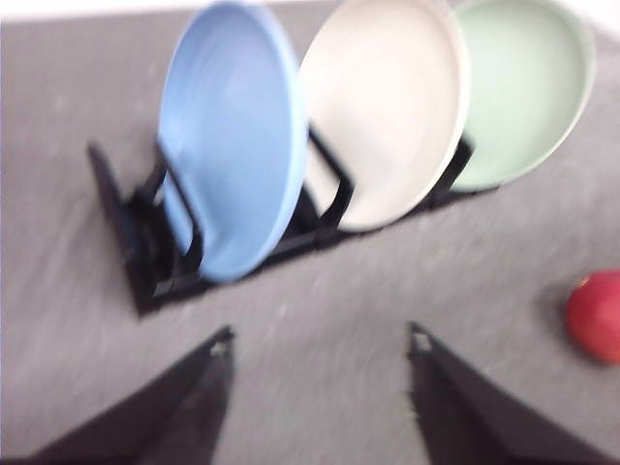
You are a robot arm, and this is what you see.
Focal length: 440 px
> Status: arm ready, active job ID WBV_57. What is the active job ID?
The active job ID is WBV_57.
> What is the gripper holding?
The gripper isn't holding anything.
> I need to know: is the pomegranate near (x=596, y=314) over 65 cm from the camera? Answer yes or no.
No.
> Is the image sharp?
No, it's somewhat blurry.
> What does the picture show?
A black rack holds a blue, a cream and a green plate on a grey surface, with a round red object to the right and two dark gripper fingers at the bottom.
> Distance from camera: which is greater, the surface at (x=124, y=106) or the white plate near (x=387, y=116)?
That would be the surface at (x=124, y=106).
